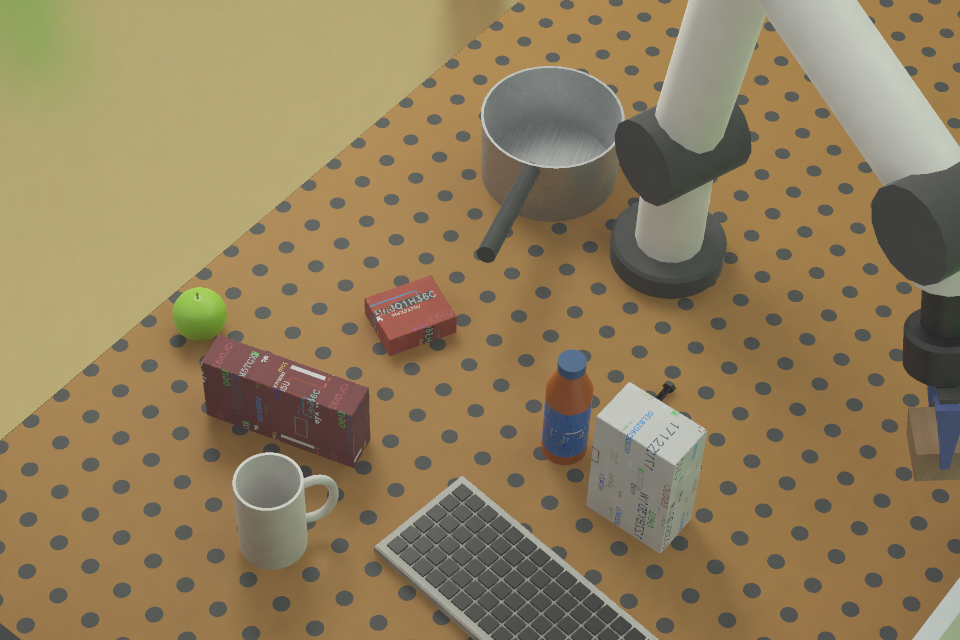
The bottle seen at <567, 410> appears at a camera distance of 7.1 feet.
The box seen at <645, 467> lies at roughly 6.9 feet from the camera.
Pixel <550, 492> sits 7.3 feet from the camera.
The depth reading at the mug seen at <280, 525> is 6.9 feet.
